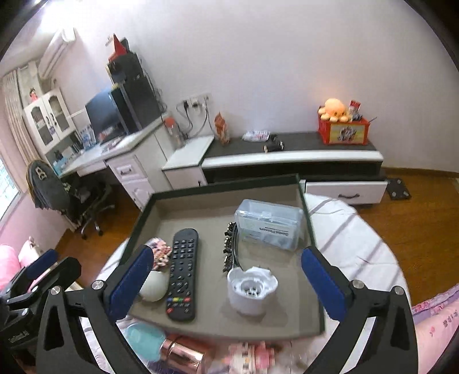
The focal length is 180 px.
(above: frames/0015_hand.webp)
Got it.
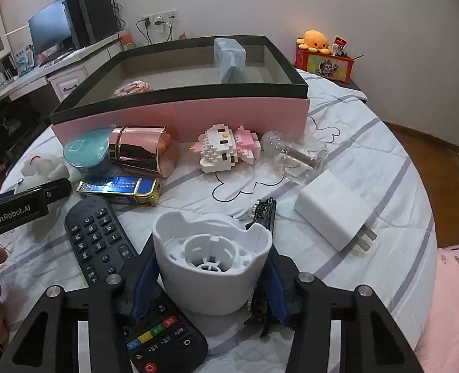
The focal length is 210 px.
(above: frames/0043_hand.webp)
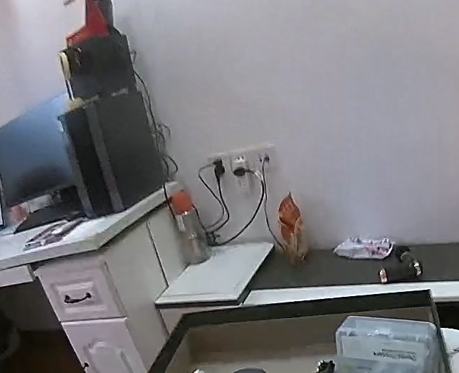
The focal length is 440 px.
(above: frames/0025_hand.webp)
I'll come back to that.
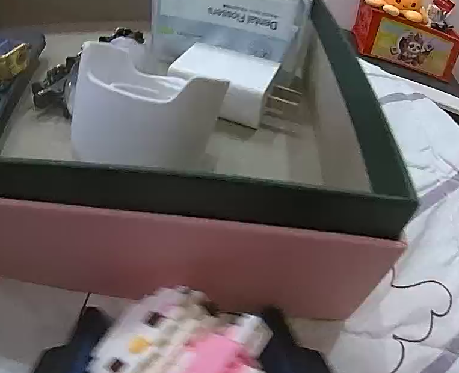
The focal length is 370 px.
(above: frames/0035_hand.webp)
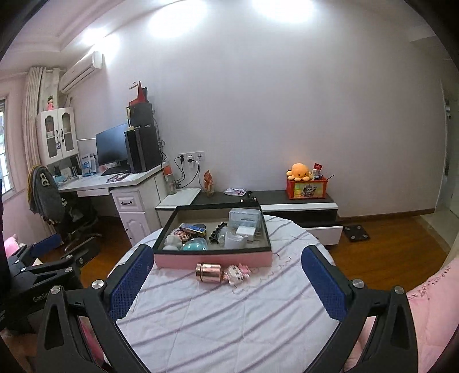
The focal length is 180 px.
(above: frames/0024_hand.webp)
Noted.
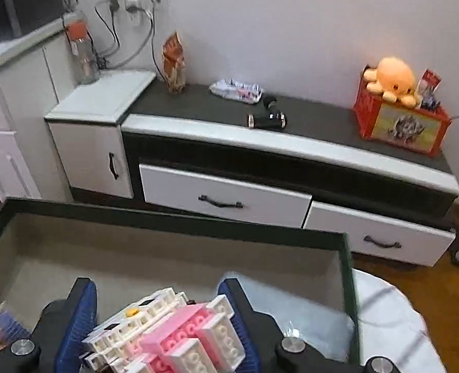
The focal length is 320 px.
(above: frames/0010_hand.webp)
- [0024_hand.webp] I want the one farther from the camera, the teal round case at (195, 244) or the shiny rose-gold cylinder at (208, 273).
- The teal round case.
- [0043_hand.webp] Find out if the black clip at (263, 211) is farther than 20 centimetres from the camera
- No.
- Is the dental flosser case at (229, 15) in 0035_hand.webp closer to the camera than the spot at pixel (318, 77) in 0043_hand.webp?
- Yes.
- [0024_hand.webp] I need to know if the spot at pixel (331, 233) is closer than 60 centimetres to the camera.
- No.
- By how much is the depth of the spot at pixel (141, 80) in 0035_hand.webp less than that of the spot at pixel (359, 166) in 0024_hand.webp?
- 124.9 centimetres.
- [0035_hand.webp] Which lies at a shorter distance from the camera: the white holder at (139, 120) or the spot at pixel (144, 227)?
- The spot at pixel (144, 227).
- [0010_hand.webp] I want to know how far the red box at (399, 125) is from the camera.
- 96.6 centimetres.
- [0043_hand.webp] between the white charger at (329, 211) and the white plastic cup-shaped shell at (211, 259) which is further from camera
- The white charger.
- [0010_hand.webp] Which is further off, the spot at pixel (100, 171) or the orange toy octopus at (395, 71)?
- The spot at pixel (100, 171).
